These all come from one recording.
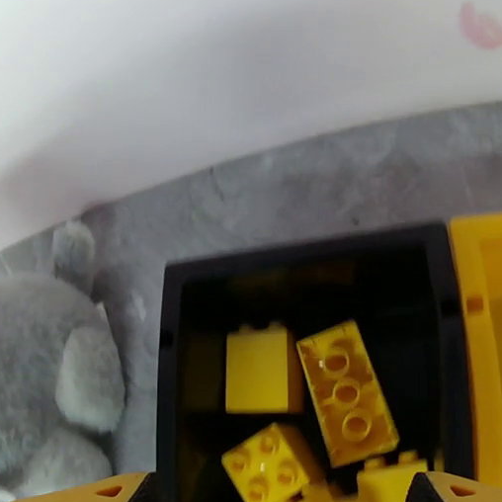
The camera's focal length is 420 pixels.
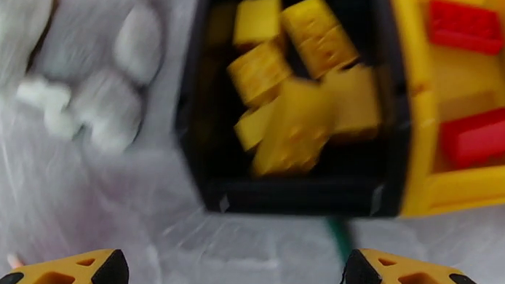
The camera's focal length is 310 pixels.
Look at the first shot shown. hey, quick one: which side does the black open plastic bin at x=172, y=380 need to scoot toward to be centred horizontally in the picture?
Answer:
right
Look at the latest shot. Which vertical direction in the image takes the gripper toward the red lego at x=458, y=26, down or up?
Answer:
up
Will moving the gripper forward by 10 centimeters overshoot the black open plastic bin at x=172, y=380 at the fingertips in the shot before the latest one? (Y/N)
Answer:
Y
